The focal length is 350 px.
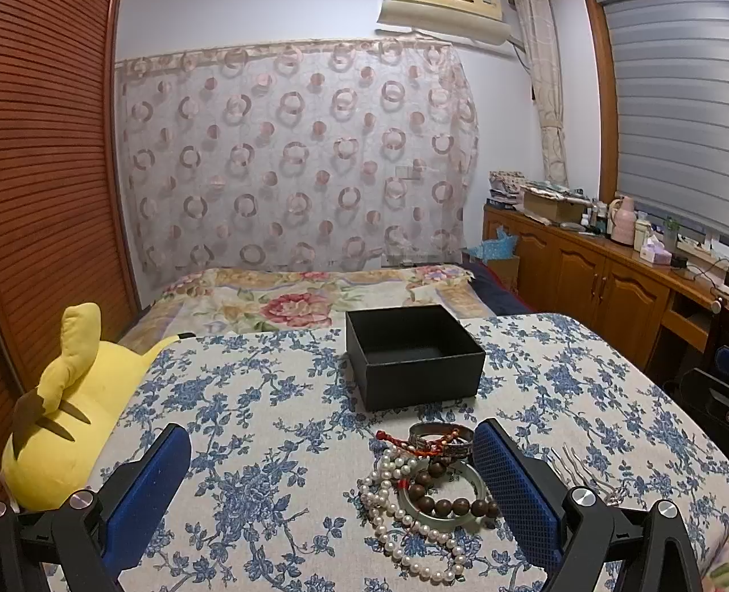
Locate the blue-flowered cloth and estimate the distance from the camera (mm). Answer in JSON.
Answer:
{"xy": [241, 451], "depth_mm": 282}

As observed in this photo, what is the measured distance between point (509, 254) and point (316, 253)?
4.041 ft

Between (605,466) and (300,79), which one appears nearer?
(605,466)

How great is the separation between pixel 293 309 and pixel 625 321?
1.42 m

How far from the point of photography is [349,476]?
0.26m

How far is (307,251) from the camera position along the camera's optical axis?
2246 millimetres

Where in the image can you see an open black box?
(415, 357)

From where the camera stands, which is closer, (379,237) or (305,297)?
(305,297)

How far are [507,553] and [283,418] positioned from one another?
0.802ft

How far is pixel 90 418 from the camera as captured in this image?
424 millimetres

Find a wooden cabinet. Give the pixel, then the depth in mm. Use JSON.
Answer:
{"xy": [607, 285], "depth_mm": 1329}

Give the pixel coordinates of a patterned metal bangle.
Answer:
(437, 436)

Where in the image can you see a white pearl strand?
(411, 542)

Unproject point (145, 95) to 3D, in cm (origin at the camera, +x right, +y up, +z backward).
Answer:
(-132.8, 131.6, -162.2)

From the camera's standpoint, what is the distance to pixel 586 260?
1466 mm

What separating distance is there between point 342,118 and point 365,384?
2045 millimetres

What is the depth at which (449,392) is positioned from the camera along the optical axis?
35.1 centimetres

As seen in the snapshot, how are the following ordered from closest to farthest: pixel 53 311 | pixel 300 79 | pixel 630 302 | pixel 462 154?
pixel 53 311 → pixel 630 302 → pixel 300 79 → pixel 462 154

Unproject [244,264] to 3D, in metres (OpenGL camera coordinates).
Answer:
(-0.776, 0.216, -2.181)

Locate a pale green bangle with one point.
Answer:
(480,484)

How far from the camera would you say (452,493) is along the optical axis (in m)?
0.24

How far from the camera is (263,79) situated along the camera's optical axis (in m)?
1.79

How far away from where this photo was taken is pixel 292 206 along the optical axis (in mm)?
2122
